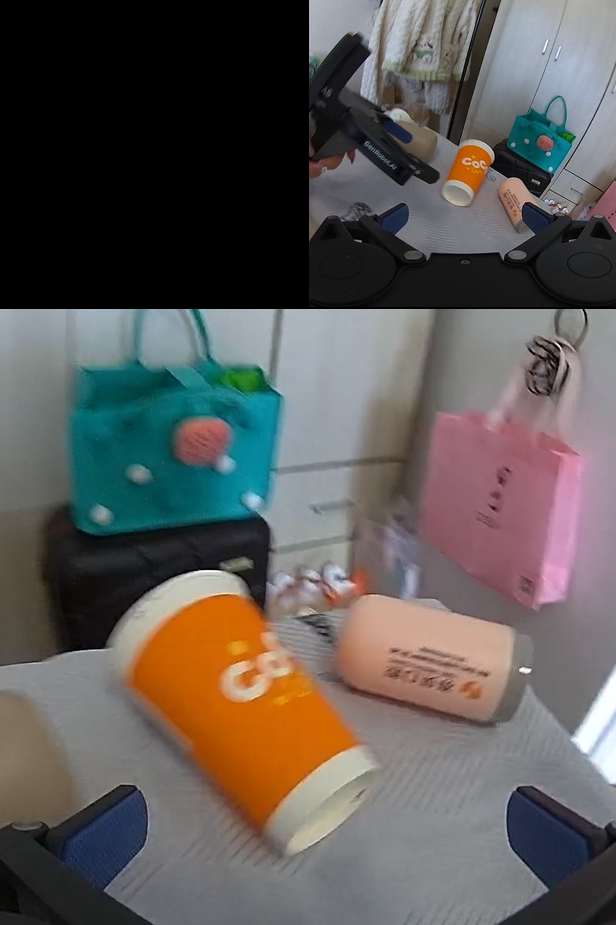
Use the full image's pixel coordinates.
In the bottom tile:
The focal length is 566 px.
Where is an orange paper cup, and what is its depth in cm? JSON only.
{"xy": [243, 704], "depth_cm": 25.1}
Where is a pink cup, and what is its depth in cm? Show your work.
Pixel: (428, 659)
Edges: (414, 706), (442, 606)
Apparent span = sqrt((442 - 414)^2 + (706 - 606)^2) = 104 px
Actual span ≈ 6.4 cm
Distance = focal length * actual span / apparent span = 566 * 6.4 / 104 = 34.8 cm
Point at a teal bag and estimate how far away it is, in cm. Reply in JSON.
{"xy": [175, 443], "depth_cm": 66.8}
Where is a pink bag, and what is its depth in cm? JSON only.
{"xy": [500, 515], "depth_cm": 87.6}
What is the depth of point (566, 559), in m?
0.833
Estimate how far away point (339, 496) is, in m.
1.154
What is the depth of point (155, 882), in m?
0.240
